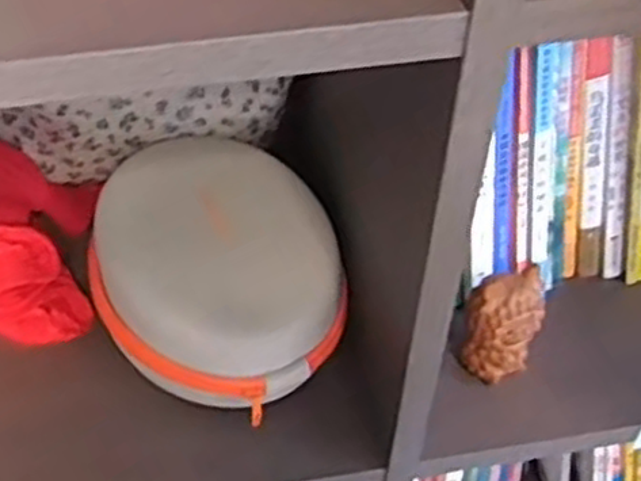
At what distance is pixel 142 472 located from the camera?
500 mm

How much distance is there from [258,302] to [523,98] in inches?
7.26

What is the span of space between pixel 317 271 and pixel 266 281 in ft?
0.102

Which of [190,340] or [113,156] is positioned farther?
[113,156]

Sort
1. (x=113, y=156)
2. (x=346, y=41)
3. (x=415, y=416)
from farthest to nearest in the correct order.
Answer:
(x=113, y=156), (x=415, y=416), (x=346, y=41)

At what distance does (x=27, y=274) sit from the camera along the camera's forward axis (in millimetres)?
529

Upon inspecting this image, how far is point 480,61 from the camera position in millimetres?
312

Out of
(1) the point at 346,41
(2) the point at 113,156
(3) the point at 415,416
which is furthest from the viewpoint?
(2) the point at 113,156

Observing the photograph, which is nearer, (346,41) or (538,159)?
(346,41)

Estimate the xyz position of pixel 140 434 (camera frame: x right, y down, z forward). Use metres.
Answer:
(-0.108, 0.116, 0.512)

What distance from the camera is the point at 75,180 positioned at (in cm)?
62.4

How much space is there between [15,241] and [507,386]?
32.3 centimetres

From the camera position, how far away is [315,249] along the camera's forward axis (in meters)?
0.515

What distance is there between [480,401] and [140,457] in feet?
0.704

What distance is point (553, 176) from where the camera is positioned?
0.529 m

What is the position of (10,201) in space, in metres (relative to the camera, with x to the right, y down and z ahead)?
(-0.213, -0.027, 0.583)

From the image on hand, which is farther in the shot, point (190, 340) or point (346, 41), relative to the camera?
point (190, 340)

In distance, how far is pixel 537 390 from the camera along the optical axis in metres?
0.564

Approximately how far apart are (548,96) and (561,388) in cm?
19.0

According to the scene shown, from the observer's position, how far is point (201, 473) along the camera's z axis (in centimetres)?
50.8

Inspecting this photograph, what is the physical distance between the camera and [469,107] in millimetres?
327

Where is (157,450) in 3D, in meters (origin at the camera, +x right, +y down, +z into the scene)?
(-0.096, 0.124, 0.508)

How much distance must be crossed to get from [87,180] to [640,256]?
38.9 centimetres
